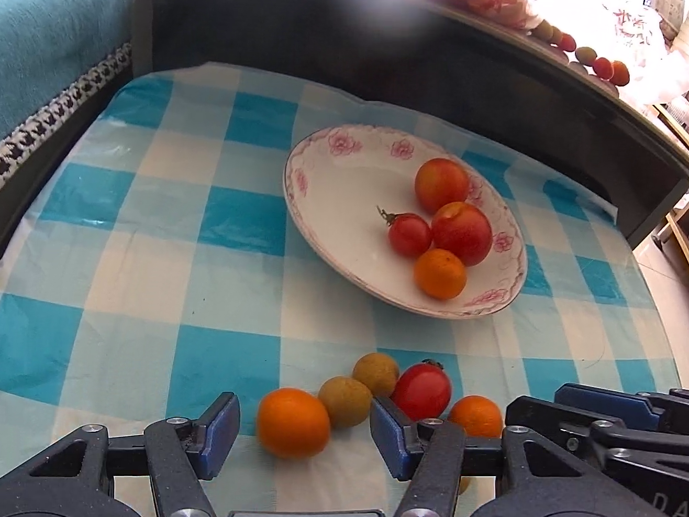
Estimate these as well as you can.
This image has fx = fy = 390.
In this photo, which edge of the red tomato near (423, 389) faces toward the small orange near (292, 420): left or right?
left
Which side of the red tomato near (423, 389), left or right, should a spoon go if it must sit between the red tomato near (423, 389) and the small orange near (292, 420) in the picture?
left
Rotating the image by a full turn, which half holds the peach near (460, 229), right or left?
right
